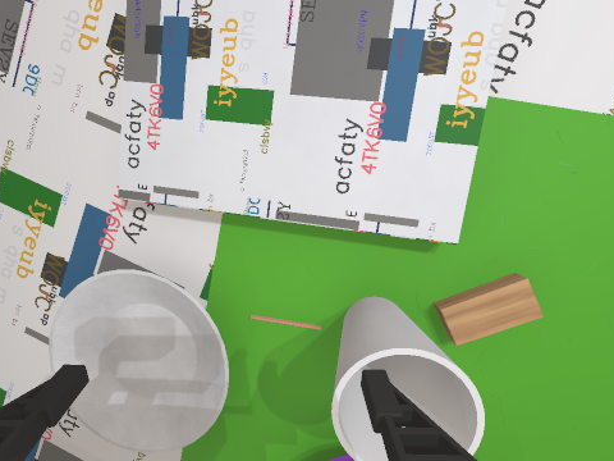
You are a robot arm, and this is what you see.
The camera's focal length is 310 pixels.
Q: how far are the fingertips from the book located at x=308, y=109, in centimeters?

I'd put it at 16.0 centimeters.

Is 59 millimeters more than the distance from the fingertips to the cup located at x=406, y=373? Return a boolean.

false

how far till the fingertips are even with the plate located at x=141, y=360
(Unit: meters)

About 0.127 meters.

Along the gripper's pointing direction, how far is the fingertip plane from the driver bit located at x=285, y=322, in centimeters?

12.2 centimeters forward.

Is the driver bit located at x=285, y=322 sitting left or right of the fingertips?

Hmm, right.

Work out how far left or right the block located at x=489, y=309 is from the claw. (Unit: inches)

Maybe 6.0 inches to the right.

